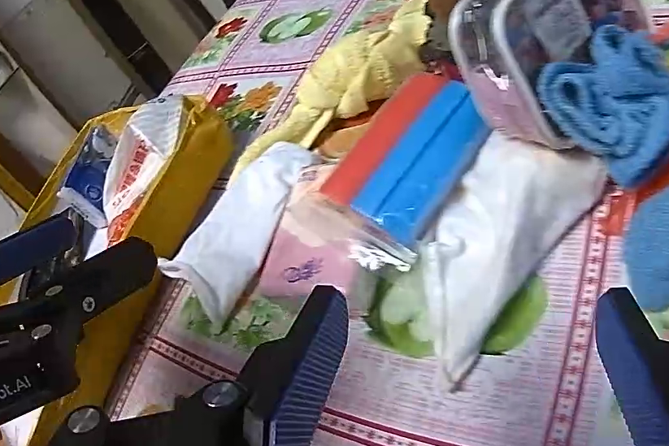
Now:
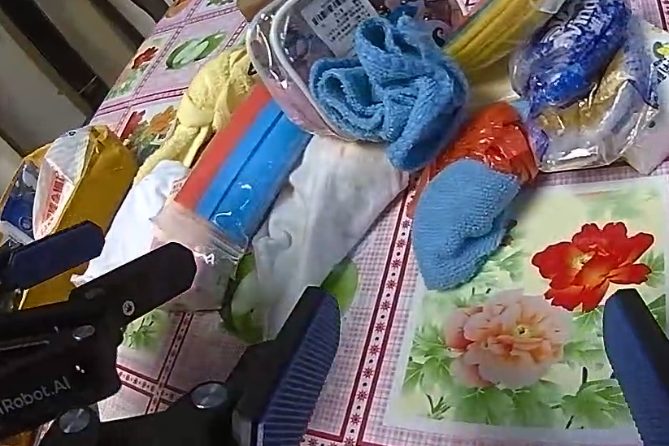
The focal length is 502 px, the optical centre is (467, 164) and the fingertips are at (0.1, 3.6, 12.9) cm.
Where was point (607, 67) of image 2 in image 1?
out of view
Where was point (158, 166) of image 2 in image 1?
[273, 147]
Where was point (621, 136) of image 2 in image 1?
out of view
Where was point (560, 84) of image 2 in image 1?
out of view
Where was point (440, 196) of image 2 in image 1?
[663, 217]
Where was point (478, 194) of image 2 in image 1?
out of view
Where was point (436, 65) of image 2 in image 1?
out of view
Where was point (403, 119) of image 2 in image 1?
[640, 137]
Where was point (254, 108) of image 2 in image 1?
[420, 99]
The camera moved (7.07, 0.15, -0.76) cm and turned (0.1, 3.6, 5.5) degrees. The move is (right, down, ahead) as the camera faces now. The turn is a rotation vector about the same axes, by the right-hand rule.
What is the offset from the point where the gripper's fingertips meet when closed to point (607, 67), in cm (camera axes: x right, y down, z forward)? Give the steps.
In image 1: out of view, so can't triangulate
Depth ≈ 16.9 cm
Right of the camera ≈ 4.9 cm
Down from the camera ≈ -3.4 cm
From the fingertips = (right, down, depth) - fingertips = (4.9, -3.4, 16.9) - (0.1, 3.6, 12.9) = (4.8, -7.0, 4.0) cm
Is that point where the fingertips would close? no
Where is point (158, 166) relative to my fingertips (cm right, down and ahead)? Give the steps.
In image 1: (273, 147)
Lens distortion: too large to triangulate
Depth ≈ 28.8 cm
Right of the camera ≈ -20.6 cm
Down from the camera ≈ 0.1 cm
From the fingertips = (right, down, depth) - fingertips = (-20.6, 0.1, 28.8) - (0.1, 3.6, 12.9) = (-20.7, -3.5, 15.9) cm
Is that point where the fingertips would close? no
